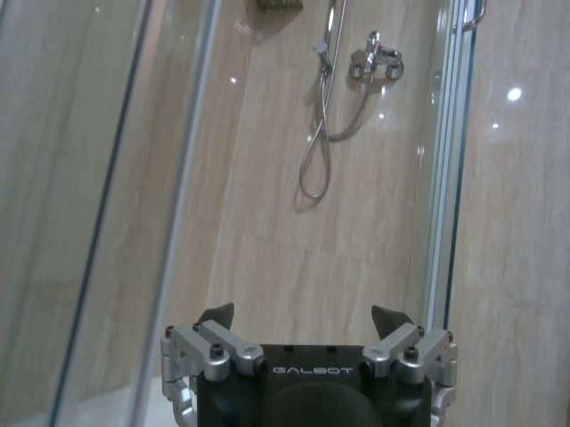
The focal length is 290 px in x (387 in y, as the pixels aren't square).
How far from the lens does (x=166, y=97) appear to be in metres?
0.84

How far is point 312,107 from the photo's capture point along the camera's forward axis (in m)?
1.18

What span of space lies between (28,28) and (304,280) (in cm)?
87.3

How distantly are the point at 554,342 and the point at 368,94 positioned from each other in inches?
32.63

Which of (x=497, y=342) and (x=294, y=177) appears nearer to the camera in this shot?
(x=497, y=342)

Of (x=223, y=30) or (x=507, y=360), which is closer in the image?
(x=507, y=360)

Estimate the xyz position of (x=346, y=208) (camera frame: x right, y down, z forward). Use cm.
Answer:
(21.9, -2.9, 107.3)

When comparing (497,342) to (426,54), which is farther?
(426,54)

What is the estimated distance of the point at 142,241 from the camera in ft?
2.69

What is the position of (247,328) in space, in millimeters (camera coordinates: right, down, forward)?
(-154, 314, 1112)

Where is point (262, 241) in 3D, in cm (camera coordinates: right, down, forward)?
(-9.9, 6.6, 114.7)

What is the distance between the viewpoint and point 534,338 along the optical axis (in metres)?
0.86

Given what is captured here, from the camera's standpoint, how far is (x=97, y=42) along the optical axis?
62.6 centimetres

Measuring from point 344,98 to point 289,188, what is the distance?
344 mm

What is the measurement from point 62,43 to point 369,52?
34.08 inches

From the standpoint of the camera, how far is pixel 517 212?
3.008ft

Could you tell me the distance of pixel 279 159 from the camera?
46.43 inches

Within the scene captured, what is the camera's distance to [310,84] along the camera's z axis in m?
1.19

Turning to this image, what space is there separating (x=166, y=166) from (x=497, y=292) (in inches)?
41.61

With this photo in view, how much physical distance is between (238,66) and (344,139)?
489 millimetres

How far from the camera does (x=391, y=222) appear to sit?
40.19 inches
